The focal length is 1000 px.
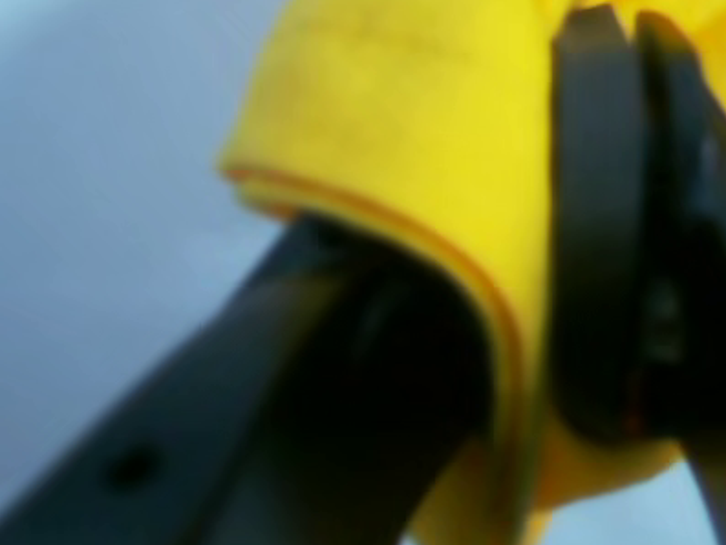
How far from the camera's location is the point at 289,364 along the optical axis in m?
0.076

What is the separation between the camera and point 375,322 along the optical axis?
0.086 m

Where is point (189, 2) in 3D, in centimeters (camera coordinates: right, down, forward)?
(-4.2, -6.7, 25.4)

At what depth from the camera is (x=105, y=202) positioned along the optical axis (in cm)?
27.5

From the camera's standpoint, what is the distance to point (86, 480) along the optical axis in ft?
0.228

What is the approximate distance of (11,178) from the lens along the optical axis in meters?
0.283

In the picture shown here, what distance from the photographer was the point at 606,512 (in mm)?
246

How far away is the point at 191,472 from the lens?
68 mm

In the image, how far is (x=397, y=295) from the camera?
0.088m

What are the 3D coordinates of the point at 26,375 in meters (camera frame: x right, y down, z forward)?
(-0.087, 0.026, 0.296)

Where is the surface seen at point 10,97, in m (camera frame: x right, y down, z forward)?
(-0.089, -0.047, 0.277)

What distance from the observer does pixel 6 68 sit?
0.904 ft
